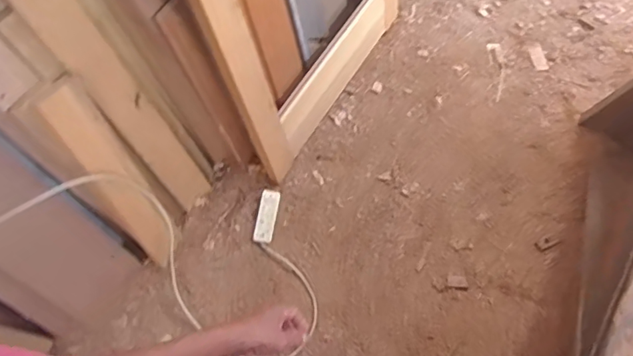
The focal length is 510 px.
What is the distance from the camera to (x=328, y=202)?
1.593m

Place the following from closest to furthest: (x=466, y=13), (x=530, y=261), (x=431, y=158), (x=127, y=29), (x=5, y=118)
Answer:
(x=5, y=118) → (x=127, y=29) → (x=530, y=261) → (x=431, y=158) → (x=466, y=13)

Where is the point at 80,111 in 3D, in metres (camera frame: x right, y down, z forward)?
(-0.530, -0.151, 1.139)

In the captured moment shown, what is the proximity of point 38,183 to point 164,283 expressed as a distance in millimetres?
451

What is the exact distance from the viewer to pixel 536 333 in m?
1.476

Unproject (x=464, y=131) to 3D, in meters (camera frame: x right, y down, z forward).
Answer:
(0.502, -0.160, 1.721)

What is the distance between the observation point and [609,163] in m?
1.544

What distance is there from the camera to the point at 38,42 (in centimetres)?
100.6

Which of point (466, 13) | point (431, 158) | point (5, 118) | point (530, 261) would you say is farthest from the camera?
point (466, 13)

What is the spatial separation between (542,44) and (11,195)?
1754 millimetres

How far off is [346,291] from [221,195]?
489 millimetres

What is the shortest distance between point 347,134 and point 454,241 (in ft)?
1.599

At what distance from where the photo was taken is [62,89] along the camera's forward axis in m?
1.090

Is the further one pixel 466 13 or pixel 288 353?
pixel 466 13

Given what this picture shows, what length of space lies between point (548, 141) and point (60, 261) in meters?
1.515

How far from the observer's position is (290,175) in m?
1.604

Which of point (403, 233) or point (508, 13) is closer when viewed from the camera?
point (403, 233)

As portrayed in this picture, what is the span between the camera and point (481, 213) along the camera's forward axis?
160.6 cm

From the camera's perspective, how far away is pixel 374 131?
5.581 ft

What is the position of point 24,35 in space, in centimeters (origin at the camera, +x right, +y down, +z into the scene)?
(-56.9, -27.9, 98.8)

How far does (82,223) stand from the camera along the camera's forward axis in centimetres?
136.0

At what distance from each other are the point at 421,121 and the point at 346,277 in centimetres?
60.5

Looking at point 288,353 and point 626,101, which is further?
point 626,101
